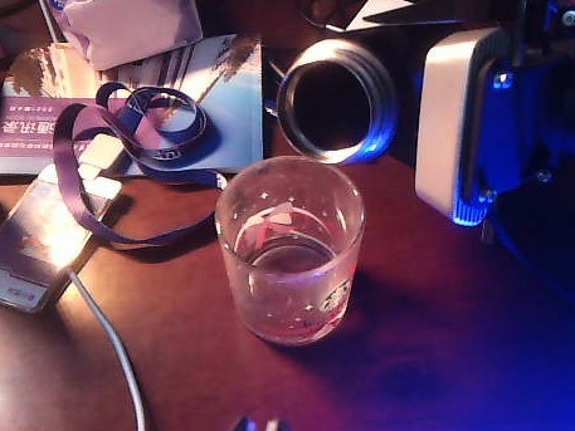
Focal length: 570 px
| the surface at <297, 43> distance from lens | 51.9 cm. |
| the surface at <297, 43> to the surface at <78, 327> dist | 30.9 cm. |
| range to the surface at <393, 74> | 24.6 cm. |
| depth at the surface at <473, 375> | 33.8 cm. |
